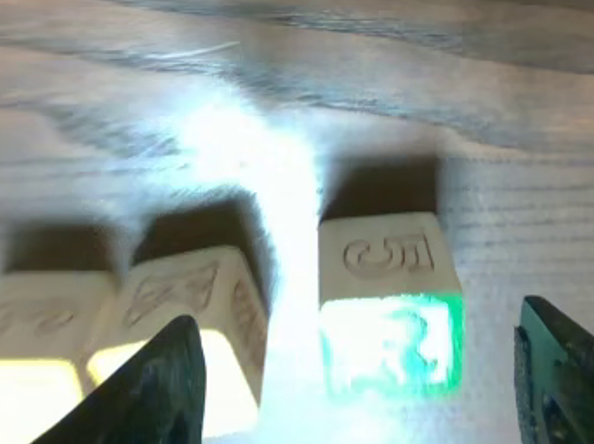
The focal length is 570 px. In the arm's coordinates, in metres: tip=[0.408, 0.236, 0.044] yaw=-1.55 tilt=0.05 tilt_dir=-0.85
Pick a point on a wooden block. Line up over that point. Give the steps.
Wooden block: at (6, 378)
Going straight down, the gripper lands at: (341, 267)
Error right in the image: about -0.072 m
Error up in the image: about -0.025 m
Image right, in the arm's axes = (cos(yaw), sin(yaw)) = (cos(-1.55), sin(-1.55)) = (0.021, -1.000)
Image up, in the arm's axes = (-sin(yaw), cos(yaw)) = (1.000, 0.021)
Move = error right * image right + error up * image up = -0.072 * (0.021, -1.000) + (-0.025) * (1.000, 0.021) = (-0.027, 0.071) m
Target = tip + move = (0.408, 0.236) + (-0.027, 0.071) = (0.381, 0.307) m
Length of the move = sqrt((-0.027)^2 + 0.071^2) = 0.076 m
Lined up to begin with (within 0.02 m)? 0.076 >= 0.02, so no
